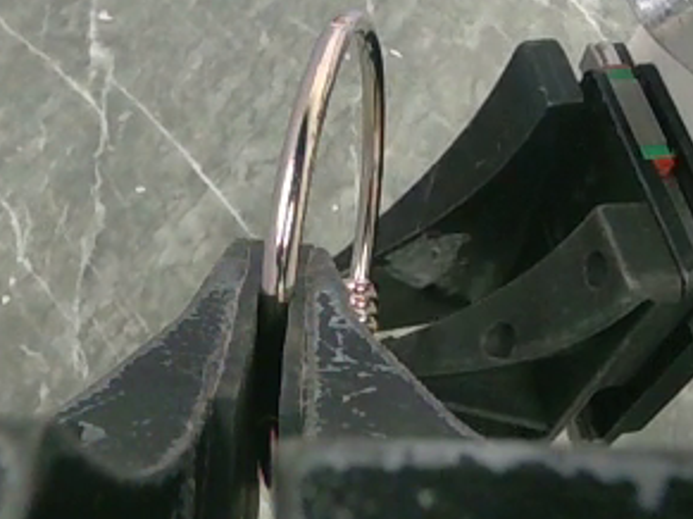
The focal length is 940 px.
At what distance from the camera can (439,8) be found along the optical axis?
0.615 meters

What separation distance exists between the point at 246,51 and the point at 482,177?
37.5 centimetres

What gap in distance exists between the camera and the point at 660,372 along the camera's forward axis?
0.745ft

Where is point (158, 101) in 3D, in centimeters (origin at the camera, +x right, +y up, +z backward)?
(-11.2, 9.5, -54.8)

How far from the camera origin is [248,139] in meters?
0.539

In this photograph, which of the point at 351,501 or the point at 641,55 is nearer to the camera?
the point at 351,501

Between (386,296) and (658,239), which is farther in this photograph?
(386,296)

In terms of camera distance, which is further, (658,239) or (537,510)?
(658,239)

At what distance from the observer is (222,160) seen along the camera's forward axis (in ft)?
1.736

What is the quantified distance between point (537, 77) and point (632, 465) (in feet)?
0.627

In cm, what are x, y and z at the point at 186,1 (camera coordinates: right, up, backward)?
(-10.5, 16.9, -59.6)

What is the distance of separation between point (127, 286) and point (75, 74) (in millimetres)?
153

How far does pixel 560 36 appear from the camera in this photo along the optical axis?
0.612 metres

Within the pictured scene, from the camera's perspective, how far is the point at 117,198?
1.670 ft

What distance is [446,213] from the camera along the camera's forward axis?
0.787 feet

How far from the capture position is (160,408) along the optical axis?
82mm

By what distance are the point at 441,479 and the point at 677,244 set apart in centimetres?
17.1

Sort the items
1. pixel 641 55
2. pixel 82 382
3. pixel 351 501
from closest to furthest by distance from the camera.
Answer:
pixel 351 501
pixel 641 55
pixel 82 382

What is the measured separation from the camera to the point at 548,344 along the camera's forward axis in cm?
20.9

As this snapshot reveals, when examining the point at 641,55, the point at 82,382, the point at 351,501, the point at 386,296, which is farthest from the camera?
the point at 82,382

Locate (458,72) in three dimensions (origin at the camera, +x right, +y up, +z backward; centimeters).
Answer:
(7.1, 11.9, -58.5)

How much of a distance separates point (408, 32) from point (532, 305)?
421 mm

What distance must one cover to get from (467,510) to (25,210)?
0.496m
